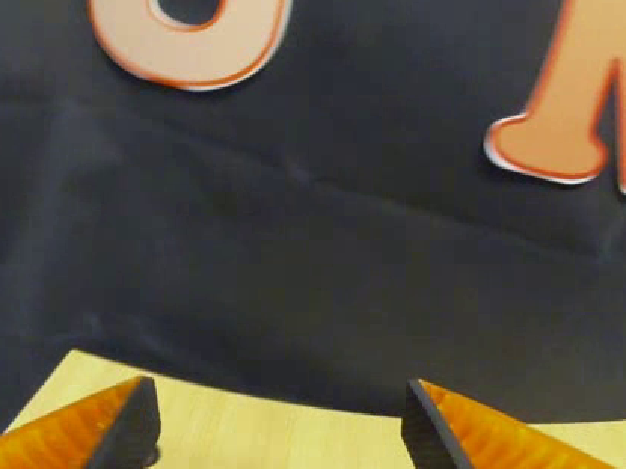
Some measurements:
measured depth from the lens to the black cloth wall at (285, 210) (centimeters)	51
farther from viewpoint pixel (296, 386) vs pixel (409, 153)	pixel (296, 386)
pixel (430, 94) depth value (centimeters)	41
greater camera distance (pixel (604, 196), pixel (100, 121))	pixel (100, 121)
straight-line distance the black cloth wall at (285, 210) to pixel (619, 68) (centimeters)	37
